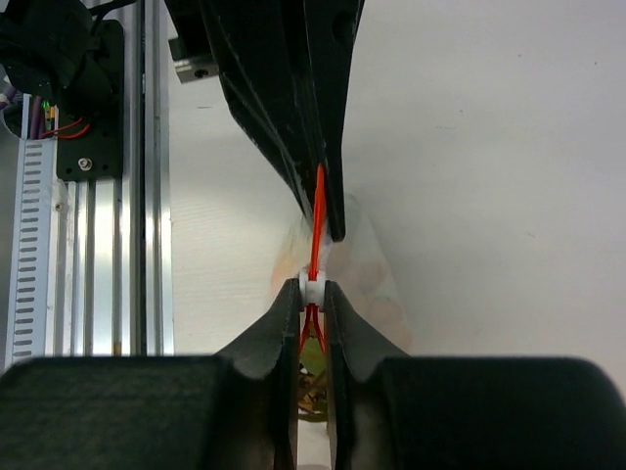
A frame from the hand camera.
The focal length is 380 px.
Query: closer one? the surface at (159,147) / the surface at (352,30)
Answer in a sentence.
Result: The surface at (352,30) is closer.
Query: Say the depth of the surface at (464,152). Measure in cm. A rough figure will do. Tell me briefly.
Result: Depth: 43 centimetres.
Query: Depth estimate for the surface at (41,116), please. Measure in cm. A rough figure will do. Tell me briefly.
Result: 44 centimetres or so.
Query: what is distance of the surface at (359,94) to the camera
Measure in cm. A rough figure will do. Answer in a sentence.
Result: Its depth is about 45 centimetres.
Query: What's the 3D distance the surface at (558,272) to the surface at (464,152)? Measure in cm. A rough figure will do. Tell me briefly.
Result: Roughly 16 centimetres.
Query: Tell me how far into the scene the surface at (558,272) sits, measured from the camera. Measure in cm. A rough figure will do. Tell me briefly.
Result: About 41 centimetres from the camera.
